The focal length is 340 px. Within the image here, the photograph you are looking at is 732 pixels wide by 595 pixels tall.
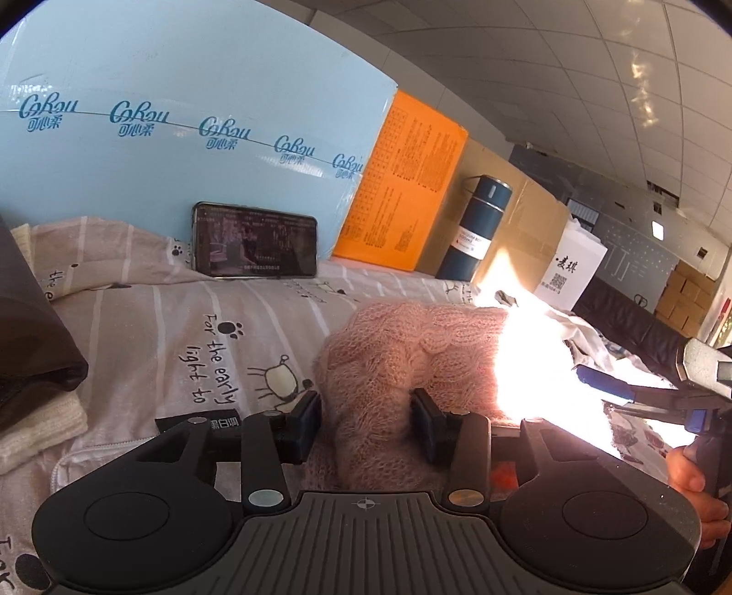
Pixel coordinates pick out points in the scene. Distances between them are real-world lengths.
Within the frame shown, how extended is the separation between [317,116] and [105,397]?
327mm

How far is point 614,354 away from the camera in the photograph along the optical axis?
2.024 ft

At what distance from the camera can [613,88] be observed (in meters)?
1.886

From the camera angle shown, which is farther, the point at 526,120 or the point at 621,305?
the point at 526,120

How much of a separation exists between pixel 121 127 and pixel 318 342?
0.241 metres

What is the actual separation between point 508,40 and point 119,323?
11.231ft

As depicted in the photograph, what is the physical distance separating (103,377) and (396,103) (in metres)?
0.488

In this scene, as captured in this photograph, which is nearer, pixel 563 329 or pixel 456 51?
pixel 563 329

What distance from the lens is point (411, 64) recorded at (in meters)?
3.584

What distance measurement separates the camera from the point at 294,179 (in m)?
0.346

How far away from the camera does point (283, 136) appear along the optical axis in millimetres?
307

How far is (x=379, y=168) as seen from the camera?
0.479m

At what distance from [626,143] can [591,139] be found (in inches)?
24.44

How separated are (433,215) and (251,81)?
0.389 meters

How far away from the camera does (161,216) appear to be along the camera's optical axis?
0.259 metres

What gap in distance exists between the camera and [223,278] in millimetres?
302

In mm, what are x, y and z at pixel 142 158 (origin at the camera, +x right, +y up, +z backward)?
(-187, 130, -216)

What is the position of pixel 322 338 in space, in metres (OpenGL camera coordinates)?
(-0.034, -0.017, -0.262)

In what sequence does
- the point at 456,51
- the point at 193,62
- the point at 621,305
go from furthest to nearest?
the point at 456,51 > the point at 621,305 > the point at 193,62

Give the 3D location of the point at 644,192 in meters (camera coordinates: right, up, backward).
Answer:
(4.145, 1.844, -3.612)

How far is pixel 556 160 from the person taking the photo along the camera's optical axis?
4902 mm

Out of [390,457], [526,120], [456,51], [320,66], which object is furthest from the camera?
[526,120]

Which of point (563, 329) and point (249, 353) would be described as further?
point (563, 329)
